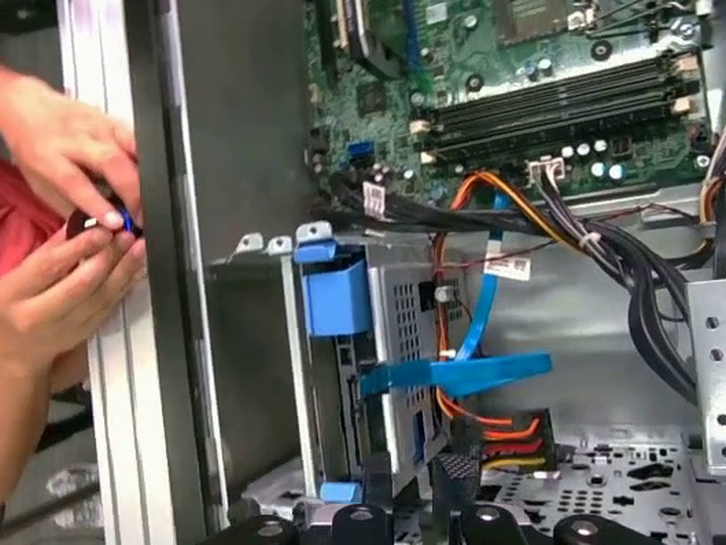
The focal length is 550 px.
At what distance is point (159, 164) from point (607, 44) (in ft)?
0.830

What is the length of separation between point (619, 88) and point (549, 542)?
0.265 meters

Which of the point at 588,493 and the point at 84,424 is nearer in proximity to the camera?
the point at 588,493

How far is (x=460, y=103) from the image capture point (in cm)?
33.8

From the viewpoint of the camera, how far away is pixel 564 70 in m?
0.317

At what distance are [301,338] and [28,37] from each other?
213.3 centimetres

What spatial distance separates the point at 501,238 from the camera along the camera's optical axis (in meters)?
0.296

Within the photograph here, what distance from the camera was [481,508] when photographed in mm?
118

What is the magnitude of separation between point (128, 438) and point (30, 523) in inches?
34.49

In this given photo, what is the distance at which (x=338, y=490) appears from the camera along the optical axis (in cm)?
22.7

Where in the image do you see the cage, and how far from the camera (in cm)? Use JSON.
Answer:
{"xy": [395, 345], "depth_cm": 24.7}

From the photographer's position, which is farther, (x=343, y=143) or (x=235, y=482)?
(x=343, y=143)

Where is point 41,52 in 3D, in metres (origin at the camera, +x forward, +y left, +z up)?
(1.833, 1.077, 0.737)

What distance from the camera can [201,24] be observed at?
274mm

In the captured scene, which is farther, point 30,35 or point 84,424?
point 30,35

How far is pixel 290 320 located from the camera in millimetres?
244

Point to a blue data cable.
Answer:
(457, 375)

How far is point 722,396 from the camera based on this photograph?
0.538 ft

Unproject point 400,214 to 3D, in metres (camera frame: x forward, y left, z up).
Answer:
(0.297, -0.020, 0.031)
